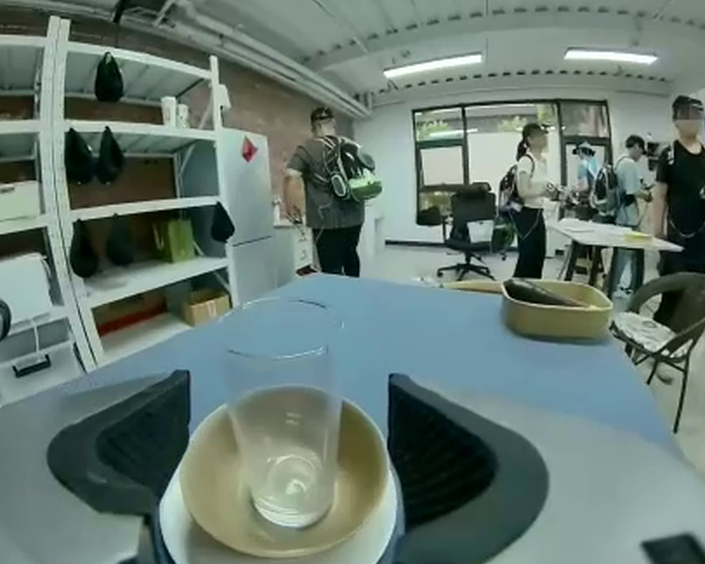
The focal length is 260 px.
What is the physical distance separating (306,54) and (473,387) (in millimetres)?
3874

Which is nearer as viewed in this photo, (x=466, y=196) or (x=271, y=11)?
(x=271, y=11)

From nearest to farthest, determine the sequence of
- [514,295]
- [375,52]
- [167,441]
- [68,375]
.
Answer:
1. [167,441]
2. [514,295]
3. [68,375]
4. [375,52]

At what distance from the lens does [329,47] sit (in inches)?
99.72

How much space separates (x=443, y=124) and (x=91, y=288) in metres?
5.37

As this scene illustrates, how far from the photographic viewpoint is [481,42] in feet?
8.30

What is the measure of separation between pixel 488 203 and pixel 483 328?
3.34 meters

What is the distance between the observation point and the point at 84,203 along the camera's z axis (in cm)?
107.4

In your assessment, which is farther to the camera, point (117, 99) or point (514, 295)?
point (117, 99)

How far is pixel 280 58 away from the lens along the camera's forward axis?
203.0cm

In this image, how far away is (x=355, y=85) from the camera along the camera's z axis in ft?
12.45

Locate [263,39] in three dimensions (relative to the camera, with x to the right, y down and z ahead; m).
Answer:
(-0.845, -2.720, 2.079)

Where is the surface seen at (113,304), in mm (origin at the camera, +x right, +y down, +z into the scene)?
(-1592, 208, 1318)

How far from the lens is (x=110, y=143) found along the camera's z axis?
2.455 ft

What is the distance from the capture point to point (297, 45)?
238.1 centimetres

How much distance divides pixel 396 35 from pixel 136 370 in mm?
3663

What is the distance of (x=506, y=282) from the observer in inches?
17.79

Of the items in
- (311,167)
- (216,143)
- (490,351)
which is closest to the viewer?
(490,351)

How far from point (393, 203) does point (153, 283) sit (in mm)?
4456

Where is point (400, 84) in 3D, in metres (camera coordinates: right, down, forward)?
(0.998, -3.345, 3.879)

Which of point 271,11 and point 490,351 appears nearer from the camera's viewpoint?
point 490,351

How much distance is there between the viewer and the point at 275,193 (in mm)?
2835

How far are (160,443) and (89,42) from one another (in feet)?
8.18
